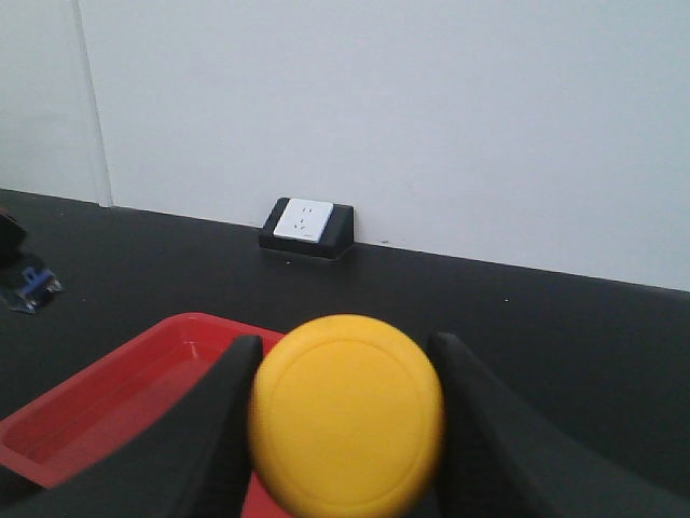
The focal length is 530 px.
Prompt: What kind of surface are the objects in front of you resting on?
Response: A black tabletop

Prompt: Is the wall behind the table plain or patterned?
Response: Plain

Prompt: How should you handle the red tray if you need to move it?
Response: Grip it by its rim and keep it level as you lift.

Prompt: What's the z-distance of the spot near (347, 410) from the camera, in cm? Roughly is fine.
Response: 10

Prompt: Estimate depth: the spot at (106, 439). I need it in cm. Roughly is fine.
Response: 50

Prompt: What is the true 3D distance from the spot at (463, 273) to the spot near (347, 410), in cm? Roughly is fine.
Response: 77

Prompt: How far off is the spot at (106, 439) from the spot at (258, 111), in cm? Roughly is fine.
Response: 63

